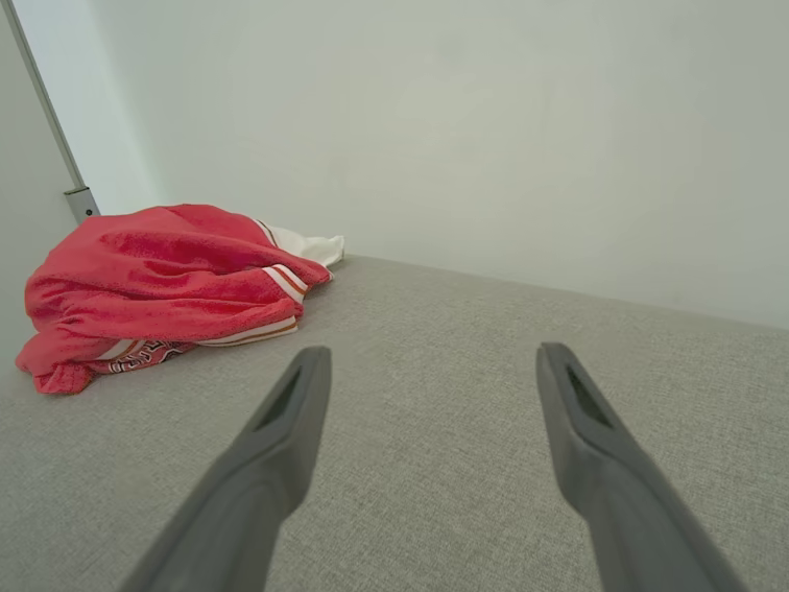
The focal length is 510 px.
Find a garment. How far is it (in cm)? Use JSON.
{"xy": [158, 290], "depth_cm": 36.2}
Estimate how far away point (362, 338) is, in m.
0.36
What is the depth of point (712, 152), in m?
0.47
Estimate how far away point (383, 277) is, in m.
0.47
